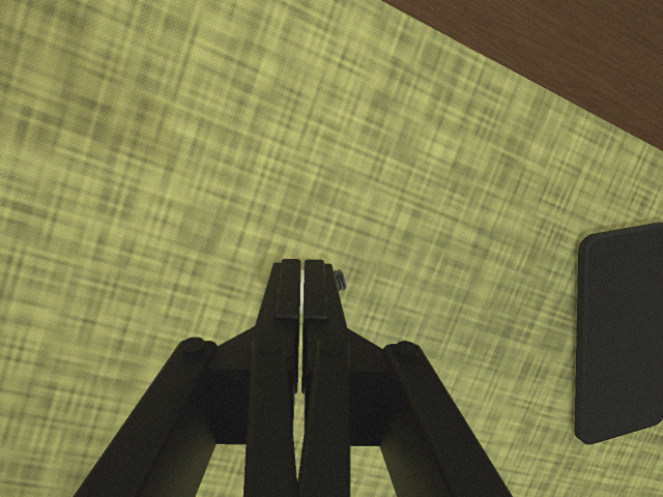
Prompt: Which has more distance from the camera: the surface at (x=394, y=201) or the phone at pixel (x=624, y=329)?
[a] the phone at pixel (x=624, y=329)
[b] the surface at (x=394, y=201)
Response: a

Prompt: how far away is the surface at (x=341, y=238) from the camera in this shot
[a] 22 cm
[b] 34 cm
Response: a

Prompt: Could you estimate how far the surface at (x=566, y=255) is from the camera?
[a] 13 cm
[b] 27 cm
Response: b

